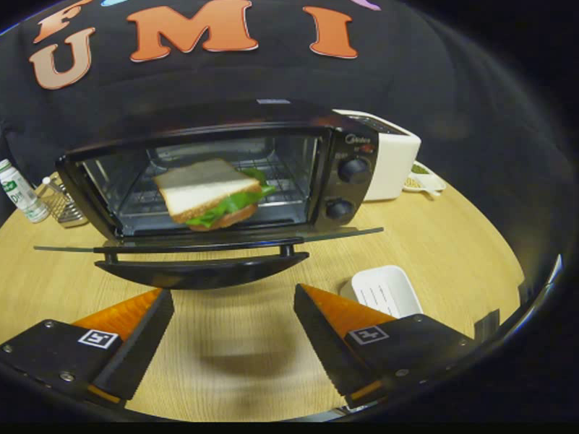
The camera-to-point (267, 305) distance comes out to 10.3 in.
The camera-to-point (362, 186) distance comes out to 11.3 in.
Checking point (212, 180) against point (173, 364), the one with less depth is point (173, 364).
